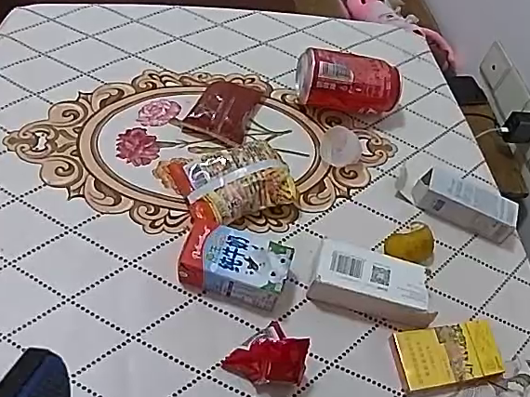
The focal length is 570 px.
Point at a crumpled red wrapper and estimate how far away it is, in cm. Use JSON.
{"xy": [266, 358], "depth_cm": 41.5}
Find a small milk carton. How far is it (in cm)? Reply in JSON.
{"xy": [235, 265], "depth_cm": 45.4}
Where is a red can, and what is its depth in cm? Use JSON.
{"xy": [349, 81], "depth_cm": 60.2}
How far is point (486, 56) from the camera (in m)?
1.140
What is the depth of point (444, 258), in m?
0.555
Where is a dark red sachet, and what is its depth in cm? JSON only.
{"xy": [220, 111], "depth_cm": 58.3}
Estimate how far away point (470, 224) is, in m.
0.577
